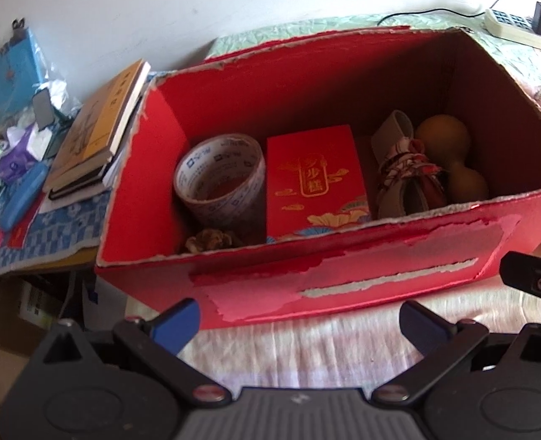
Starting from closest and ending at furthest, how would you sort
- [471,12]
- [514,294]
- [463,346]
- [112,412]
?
1. [112,412]
2. [463,346]
3. [514,294]
4. [471,12]

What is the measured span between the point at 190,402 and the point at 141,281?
116 millimetres

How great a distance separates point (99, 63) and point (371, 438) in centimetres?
79.3

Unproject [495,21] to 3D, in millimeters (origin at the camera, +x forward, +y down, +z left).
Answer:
(382, -383, -405)

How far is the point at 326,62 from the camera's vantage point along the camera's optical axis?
0.804 ft

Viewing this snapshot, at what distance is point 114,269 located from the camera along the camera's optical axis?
0.149 meters

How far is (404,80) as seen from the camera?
0.257 m

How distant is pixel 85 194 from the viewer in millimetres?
406

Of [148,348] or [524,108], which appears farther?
[524,108]

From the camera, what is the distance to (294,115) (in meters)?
0.292

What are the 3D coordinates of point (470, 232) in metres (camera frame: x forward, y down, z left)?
(0.137, 0.006, -0.102)

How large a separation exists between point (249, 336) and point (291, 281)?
0.327 ft

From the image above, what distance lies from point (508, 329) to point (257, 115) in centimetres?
29.5

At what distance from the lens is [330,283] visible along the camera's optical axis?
0.172m

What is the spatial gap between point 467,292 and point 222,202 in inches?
8.27

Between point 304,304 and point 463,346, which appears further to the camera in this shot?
point 304,304

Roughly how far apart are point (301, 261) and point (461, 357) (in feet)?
0.278

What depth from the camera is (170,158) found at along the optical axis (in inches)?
10.49

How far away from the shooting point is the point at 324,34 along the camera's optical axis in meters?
0.227

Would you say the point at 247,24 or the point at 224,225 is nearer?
the point at 224,225

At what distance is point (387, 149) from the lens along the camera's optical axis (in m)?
0.271

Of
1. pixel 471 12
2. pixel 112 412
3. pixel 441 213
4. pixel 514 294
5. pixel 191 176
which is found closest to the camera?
pixel 112 412

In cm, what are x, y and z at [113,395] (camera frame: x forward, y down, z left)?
(5.5, 3.8, 3.6)
